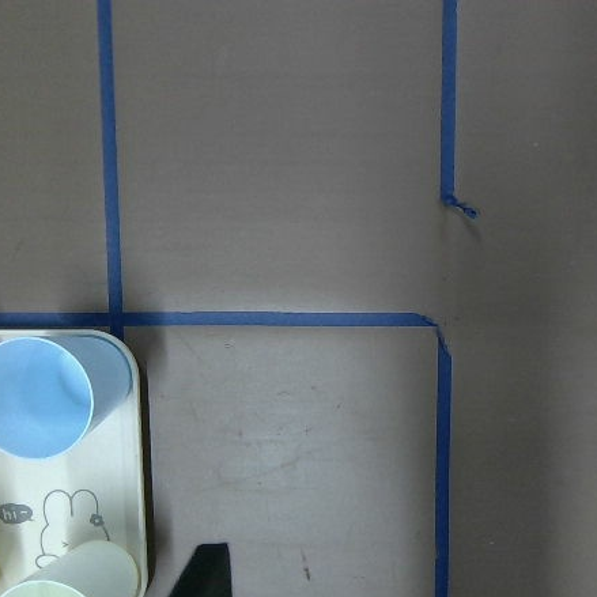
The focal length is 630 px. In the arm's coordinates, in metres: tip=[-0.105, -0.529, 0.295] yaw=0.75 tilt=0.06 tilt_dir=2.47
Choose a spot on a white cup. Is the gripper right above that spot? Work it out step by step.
White cup: pixel (82, 594)
Going straight down, the gripper lands at: (404, 383)
Error right in the image ≈ -0.207 m
Error up in the image ≈ -0.121 m
Image right, in the arm's axes = (cos(yaw), sin(yaw)) = (cos(0.75), sin(0.75)) = (0.732, 0.682)
Image up, in the arm's axes = (-sin(yaw), cos(yaw)) = (-0.682, 0.732)
Move = error right × image right + error up × image up = -0.207 × (0.732, 0.682) + (-0.121) × (-0.682, 0.732) = (-0.069, -0.230) m
Goal = tip + move = (-0.105, -0.529) + (-0.069, -0.230) = (-0.174, -0.759) m
Distance to move = √((-0.069)² + (-0.230)²) = 0.240 m
Lined up (within 0.02 m)? 0.240 ≥ 0.02, so no
